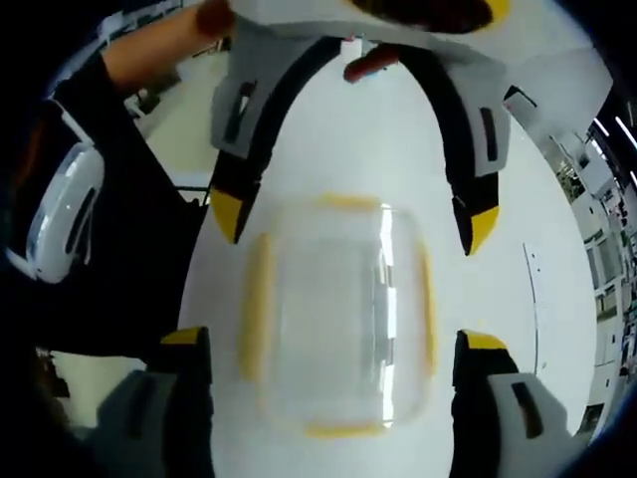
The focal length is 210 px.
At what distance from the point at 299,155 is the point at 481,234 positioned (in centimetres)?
29.1

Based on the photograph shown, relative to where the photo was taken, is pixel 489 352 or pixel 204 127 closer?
pixel 489 352

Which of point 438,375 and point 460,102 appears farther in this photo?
point 438,375

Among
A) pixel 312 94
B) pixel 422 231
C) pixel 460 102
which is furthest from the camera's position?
pixel 312 94

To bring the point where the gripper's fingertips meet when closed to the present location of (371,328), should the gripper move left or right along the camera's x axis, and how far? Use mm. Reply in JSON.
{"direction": "right", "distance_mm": 36}

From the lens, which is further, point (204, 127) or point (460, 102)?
point (204, 127)

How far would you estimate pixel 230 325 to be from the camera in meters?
0.205

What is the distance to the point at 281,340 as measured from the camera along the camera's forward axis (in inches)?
8.04

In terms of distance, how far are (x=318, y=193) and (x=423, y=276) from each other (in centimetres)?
18.1

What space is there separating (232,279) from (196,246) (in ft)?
0.244

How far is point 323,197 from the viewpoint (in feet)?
0.939

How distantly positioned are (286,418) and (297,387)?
4.3cm

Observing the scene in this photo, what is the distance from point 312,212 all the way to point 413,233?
14.2 cm

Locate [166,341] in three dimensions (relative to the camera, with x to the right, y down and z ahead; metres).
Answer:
(-0.080, 0.049, 0.071)

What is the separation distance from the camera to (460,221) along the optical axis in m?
0.116

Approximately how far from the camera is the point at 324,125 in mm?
363

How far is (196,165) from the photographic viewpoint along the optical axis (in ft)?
4.247

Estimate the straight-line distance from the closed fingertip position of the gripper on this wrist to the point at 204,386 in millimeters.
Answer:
93

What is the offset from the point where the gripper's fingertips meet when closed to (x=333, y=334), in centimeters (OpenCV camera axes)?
(-0.6, 4.4, 8.4)

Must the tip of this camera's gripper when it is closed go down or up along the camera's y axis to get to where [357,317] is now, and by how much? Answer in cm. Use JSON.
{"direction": "down", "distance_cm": 2.8}

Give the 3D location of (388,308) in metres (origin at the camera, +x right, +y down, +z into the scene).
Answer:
(0.069, 0.077, 0.228)

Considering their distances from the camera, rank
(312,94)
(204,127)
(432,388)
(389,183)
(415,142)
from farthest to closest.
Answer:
(204,127), (312,94), (415,142), (389,183), (432,388)

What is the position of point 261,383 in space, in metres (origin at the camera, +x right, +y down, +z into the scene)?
(-0.074, 0.153, 0.180)

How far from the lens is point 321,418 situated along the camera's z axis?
0.167 m

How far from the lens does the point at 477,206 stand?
0.095 metres

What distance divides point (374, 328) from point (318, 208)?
166 millimetres

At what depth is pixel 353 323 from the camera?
0.218 metres
